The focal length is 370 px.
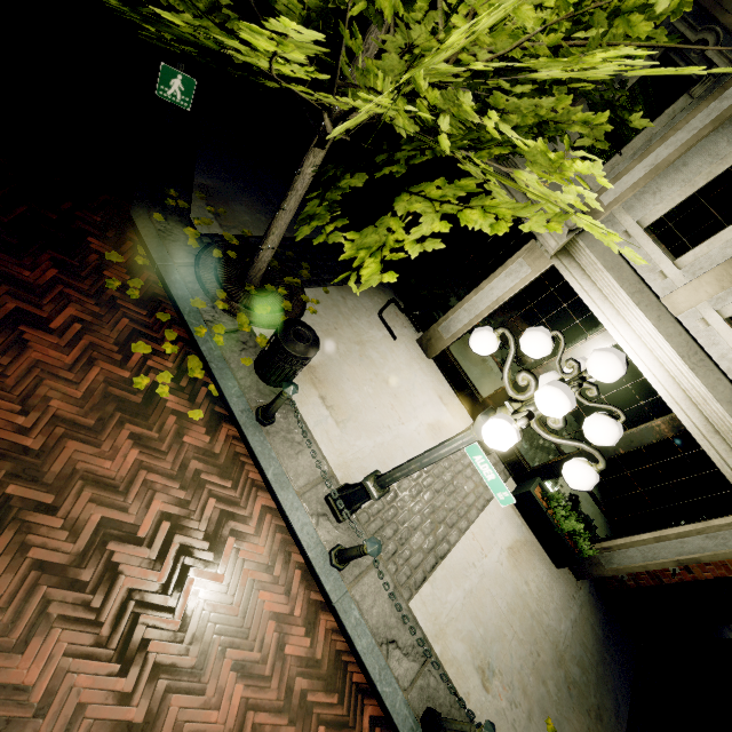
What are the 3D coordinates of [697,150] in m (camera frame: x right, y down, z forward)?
(4.28, -2.79, 4.73)

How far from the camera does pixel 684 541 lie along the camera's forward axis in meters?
5.66

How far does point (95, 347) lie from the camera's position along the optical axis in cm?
429

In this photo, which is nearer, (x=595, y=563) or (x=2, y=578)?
(x=2, y=578)

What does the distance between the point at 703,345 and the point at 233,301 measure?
6.81 meters

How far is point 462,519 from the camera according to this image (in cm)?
599

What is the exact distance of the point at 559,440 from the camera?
112 inches

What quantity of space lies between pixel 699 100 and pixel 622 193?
1.37 meters

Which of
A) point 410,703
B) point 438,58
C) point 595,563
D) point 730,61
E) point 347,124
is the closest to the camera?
point 438,58

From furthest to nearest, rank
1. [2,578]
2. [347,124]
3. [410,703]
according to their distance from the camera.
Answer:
[410,703], [2,578], [347,124]

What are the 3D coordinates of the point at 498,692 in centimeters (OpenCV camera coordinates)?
(171, 423, 475)

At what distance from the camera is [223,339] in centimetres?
518

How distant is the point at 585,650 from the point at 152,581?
22.0 ft

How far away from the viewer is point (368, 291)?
313 inches

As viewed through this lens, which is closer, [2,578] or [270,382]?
[2,578]

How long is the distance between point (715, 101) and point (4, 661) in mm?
8962

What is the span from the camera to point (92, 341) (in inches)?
169

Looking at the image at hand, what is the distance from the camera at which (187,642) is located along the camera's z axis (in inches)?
134

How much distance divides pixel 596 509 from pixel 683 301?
12.4ft

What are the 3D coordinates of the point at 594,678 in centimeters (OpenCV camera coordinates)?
(362, 497, 581)

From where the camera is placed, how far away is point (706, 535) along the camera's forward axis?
5469 mm

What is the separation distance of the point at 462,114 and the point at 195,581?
4.69 meters

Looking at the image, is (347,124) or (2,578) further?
(2,578)
